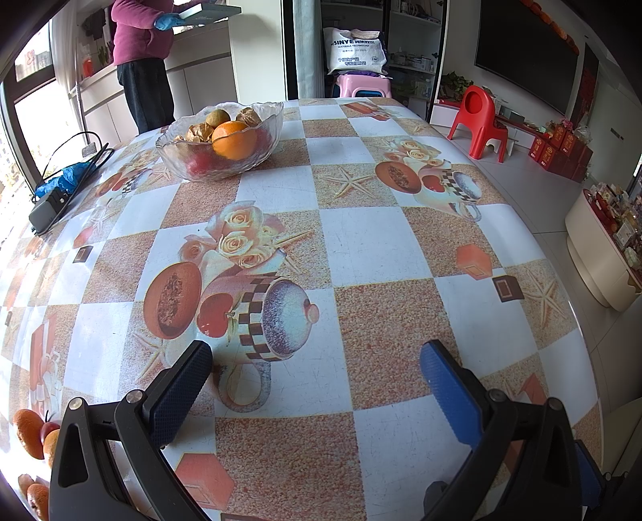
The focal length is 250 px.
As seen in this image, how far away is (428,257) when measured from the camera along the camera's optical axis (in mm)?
146

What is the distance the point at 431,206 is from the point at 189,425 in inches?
8.43

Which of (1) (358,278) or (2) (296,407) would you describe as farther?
(1) (358,278)

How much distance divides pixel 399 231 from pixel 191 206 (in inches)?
6.39

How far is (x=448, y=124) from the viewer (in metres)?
1.530

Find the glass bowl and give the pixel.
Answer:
[218,166]

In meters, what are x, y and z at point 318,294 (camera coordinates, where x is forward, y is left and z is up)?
(0.132, -0.002, -0.011)

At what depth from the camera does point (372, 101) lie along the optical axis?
0.343 meters

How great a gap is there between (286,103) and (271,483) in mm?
451

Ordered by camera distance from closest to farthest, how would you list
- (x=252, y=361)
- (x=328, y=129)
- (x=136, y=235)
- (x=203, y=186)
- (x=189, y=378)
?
1. (x=189, y=378)
2. (x=252, y=361)
3. (x=136, y=235)
4. (x=203, y=186)
5. (x=328, y=129)

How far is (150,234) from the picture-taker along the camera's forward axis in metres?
0.162

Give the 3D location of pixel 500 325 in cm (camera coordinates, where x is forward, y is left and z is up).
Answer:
(11.6, -11.1, -3.1)

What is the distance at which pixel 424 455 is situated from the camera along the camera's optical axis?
0.081 m

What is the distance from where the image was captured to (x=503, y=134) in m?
1.213

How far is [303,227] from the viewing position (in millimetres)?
162

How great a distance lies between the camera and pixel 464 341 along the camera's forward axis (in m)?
0.113

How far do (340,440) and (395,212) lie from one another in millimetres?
151

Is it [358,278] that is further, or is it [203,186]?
[203,186]
